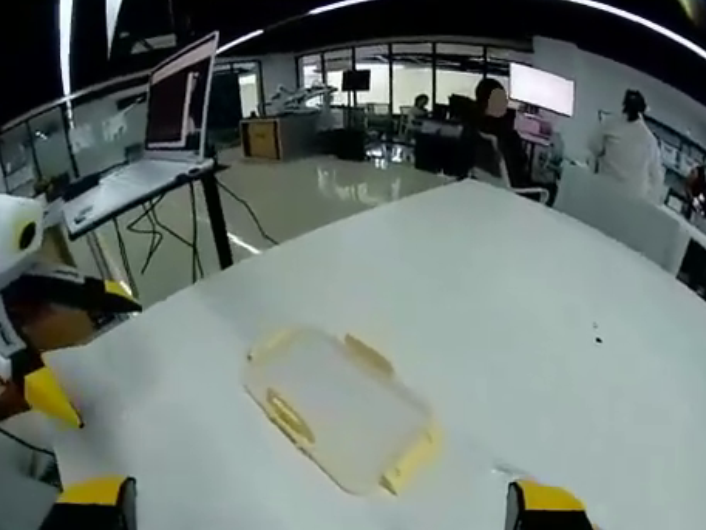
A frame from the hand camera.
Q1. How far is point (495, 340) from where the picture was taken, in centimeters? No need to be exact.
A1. Looks like 35cm.

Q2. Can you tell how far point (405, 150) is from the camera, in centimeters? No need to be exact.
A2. Looks like 480cm.

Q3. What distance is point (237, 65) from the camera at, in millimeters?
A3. 5214mm or so.

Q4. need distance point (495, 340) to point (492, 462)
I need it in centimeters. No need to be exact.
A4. I'd say 16cm.

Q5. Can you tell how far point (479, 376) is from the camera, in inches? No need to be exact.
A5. The camera is 12in from point (479, 376).

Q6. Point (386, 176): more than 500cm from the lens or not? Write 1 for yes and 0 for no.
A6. 0

